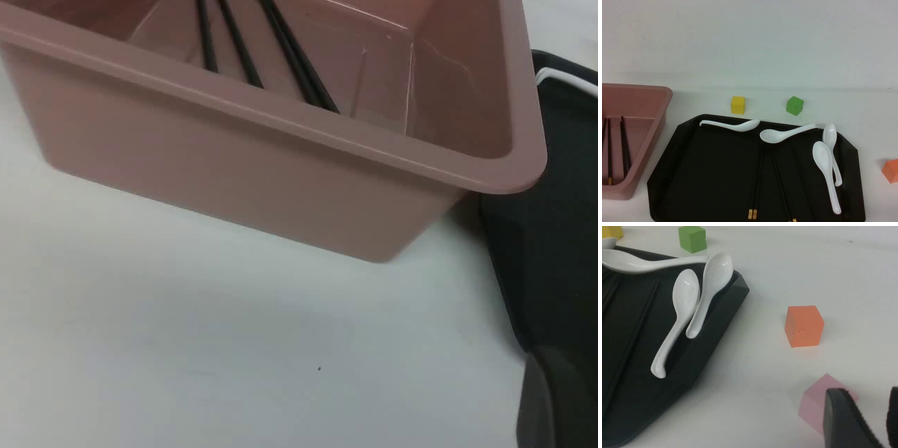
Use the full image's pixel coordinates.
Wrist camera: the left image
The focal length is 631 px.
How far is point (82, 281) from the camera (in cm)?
24.8
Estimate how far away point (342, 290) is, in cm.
28.4
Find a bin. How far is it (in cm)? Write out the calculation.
Position in the image: (245, 165)
Edge pixels: (27, 118), (541, 118)
Apparent size = 541 - 27 = 514 px
Actual size ≈ 20.6 cm
Distance = focal length · actual size / apparent size = 631 · 20.6 / 514 = 25.3 cm
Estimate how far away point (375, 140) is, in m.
0.216
